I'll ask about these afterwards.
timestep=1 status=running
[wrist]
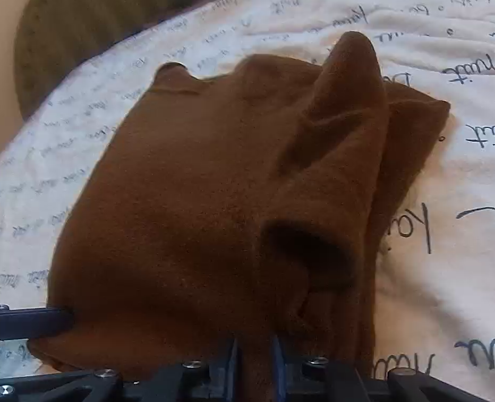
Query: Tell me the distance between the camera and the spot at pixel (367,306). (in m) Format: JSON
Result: {"result_m": 0.141}
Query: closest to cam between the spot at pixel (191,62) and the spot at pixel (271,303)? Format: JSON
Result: {"result": "spot at pixel (271,303)"}
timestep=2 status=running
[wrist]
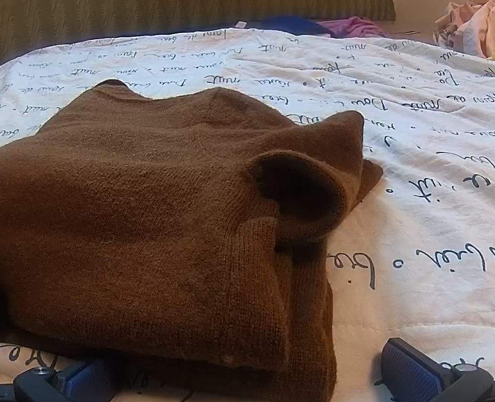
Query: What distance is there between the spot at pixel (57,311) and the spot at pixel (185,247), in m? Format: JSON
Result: {"result_m": 0.050}
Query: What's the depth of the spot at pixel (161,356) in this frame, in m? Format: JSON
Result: {"result_m": 0.118}
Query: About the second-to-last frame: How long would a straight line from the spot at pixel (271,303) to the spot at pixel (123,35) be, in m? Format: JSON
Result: {"result_m": 1.076}
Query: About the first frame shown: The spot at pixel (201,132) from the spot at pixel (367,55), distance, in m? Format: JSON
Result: {"result_m": 0.104}
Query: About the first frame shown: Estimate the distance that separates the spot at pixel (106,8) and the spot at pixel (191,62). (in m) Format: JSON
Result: {"result_m": 0.707}
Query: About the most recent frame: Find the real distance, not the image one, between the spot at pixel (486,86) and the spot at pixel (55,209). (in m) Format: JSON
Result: {"result_m": 0.549}
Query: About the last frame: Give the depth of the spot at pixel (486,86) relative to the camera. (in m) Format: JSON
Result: {"result_m": 0.469}
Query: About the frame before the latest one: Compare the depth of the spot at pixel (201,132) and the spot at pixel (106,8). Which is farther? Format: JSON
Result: {"result": "spot at pixel (106,8)"}
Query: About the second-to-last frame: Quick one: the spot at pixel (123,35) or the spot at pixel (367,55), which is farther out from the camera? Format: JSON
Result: {"result": "spot at pixel (123,35)"}
